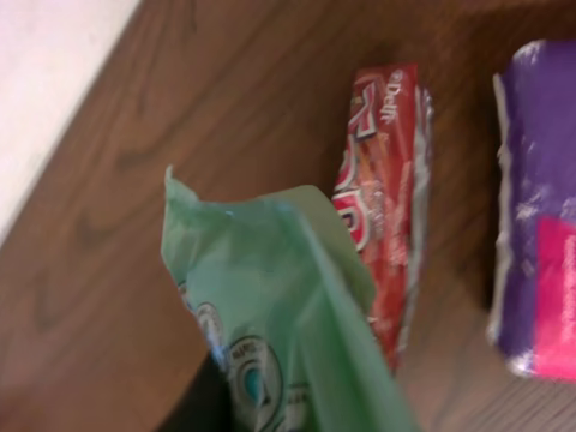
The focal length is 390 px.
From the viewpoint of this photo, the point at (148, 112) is twenty-nine centimetres away.
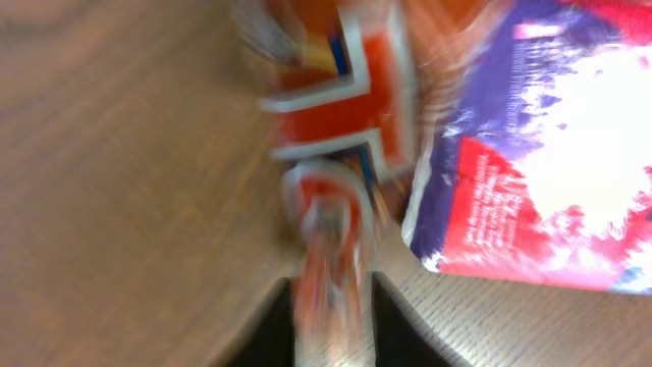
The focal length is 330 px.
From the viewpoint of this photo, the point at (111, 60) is twenty centimetres away.
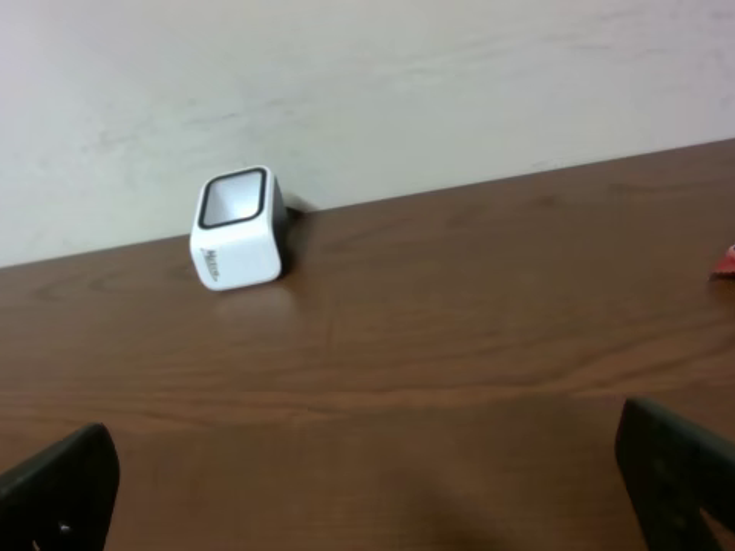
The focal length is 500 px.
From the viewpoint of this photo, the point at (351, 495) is twenty-eight centimetres away.
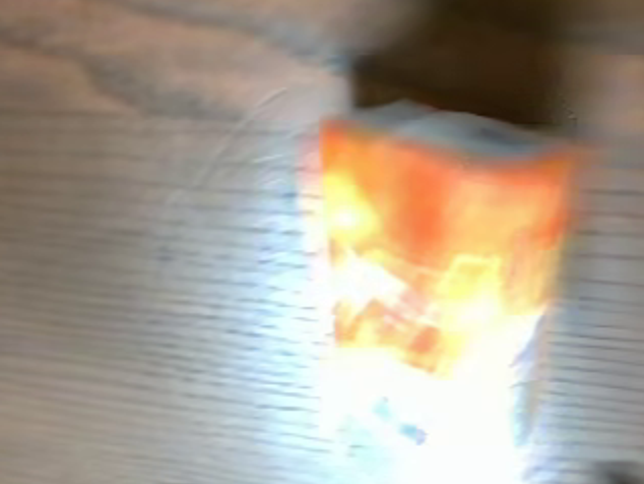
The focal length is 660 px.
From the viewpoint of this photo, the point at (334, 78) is fifteen centimetres away.
